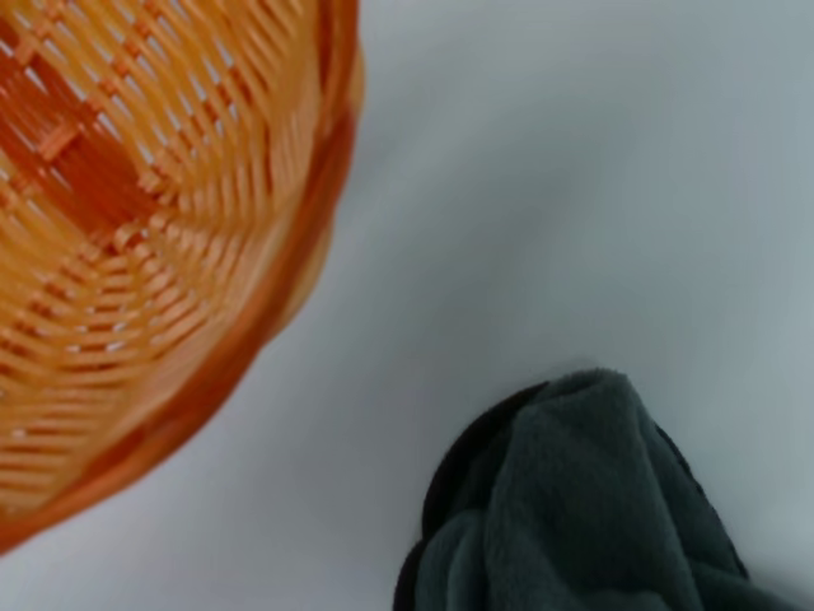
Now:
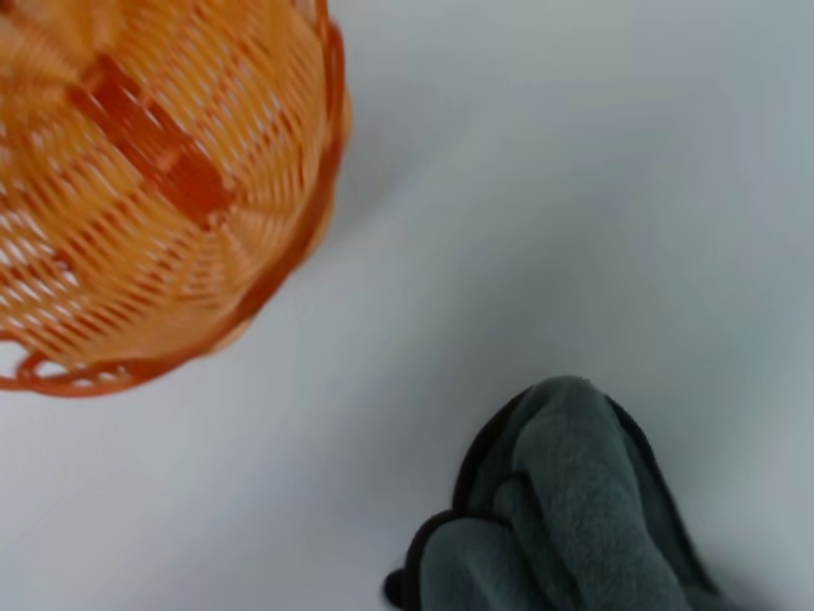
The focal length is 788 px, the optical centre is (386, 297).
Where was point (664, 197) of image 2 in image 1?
[668, 192]
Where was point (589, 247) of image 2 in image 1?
[583, 250]
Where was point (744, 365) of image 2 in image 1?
[761, 387]
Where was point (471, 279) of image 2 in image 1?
[445, 289]
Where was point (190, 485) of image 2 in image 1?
[102, 548]
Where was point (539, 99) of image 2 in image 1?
[523, 75]
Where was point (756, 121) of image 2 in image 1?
[769, 104]
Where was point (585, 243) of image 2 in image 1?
[579, 246]
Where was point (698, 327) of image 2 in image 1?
[709, 343]
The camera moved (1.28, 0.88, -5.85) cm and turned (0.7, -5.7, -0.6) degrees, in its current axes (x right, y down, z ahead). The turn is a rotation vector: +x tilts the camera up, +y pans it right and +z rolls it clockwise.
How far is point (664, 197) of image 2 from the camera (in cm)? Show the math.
Match in image 1: (668, 192)
Lens distortion: small
With the camera's turn undone = (668, 192) rotated by (-0.7, 5.7, 0.6) degrees = (761, 201)
Disparity in x = 761 - 664 = 97 px
Pixels from centre = 761 - 386 = 375 px
Depth = (focal length · move right - pixels from centre · move ahead) / disparity = (788 · 1.28 - 375 · (-5.85)) / 97 = (1008.64 - (-2193.75)) / 97 = 3202.39 / 97 = 33.0 cm
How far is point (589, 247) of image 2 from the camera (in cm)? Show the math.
Match in image 1: (583, 250)
Lens distortion: small
With the camera's turn undone = (583, 250) rotated by (-0.7, 5.7, 0.6) degrees = (669, 261)
Disparity in x = 669 - 589 = 80 px
Pixels from centre = 669 - 386 = 283 px
Depth = (focal length · move right - pixels from centre · move ahead) / disparity = (788 · 1.28 - 283 · (-5.85)) / 80 = (1008.64 - (-1655.55)) / 80 = 2664.19 / 80 = 33.3 cm
